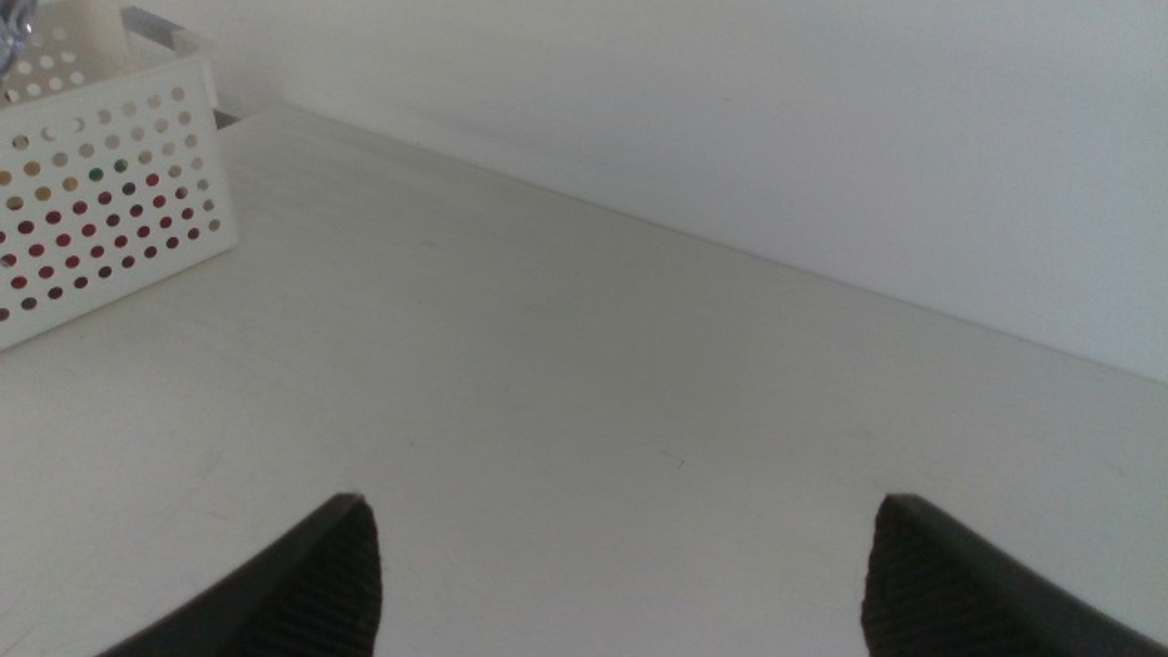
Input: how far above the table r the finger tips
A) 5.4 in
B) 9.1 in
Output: B) 9.1 in
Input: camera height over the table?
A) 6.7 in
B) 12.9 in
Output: B) 12.9 in
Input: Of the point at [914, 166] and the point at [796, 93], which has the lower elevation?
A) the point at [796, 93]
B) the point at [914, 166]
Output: B) the point at [914, 166]
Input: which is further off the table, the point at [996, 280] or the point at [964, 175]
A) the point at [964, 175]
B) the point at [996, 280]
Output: A) the point at [964, 175]
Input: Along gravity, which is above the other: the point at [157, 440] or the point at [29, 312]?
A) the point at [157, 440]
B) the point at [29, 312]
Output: B) the point at [29, 312]
